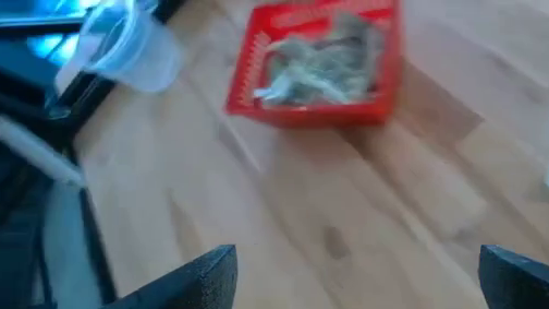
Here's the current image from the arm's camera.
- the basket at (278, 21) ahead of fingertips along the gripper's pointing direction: 28.4 cm
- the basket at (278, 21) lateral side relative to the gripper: Left
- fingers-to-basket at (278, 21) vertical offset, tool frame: 9.5 cm up
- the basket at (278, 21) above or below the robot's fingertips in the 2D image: Above
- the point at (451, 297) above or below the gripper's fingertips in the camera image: Below
